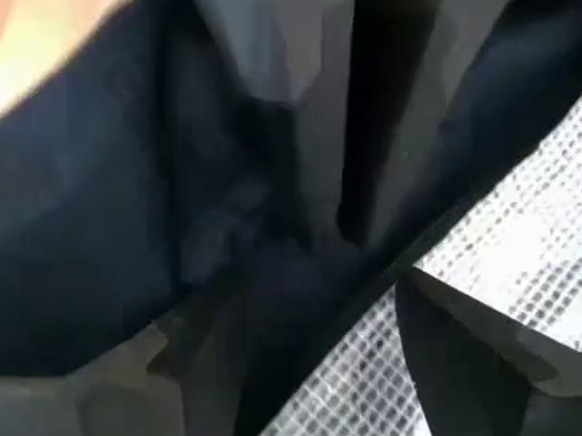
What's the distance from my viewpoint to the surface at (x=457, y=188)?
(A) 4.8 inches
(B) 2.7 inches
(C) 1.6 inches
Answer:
A
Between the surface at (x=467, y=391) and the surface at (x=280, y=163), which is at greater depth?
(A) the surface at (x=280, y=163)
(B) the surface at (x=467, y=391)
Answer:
A
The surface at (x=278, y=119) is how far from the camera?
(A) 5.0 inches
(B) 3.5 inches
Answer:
B
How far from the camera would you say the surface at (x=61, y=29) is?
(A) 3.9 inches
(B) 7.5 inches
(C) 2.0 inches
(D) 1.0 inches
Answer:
A
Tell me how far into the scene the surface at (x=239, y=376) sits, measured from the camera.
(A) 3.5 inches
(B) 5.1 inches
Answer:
A
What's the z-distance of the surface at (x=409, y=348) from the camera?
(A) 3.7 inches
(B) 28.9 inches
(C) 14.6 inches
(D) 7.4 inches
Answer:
A
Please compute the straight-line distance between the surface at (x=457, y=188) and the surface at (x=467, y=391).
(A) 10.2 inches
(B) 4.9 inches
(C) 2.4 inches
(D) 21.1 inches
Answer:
C
